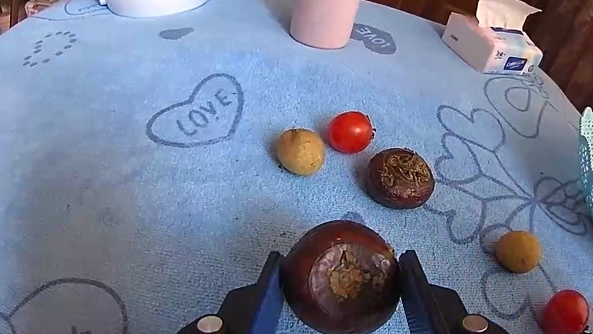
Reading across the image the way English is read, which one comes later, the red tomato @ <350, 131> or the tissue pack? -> The tissue pack
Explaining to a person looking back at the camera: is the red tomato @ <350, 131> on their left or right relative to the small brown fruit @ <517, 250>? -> Right
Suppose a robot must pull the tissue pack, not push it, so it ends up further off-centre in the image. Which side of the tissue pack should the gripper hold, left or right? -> Right
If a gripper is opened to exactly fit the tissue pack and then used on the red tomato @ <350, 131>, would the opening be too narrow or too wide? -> Too wide
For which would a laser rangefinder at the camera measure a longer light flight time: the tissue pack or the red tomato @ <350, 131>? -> The tissue pack
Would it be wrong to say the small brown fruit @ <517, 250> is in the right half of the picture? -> No
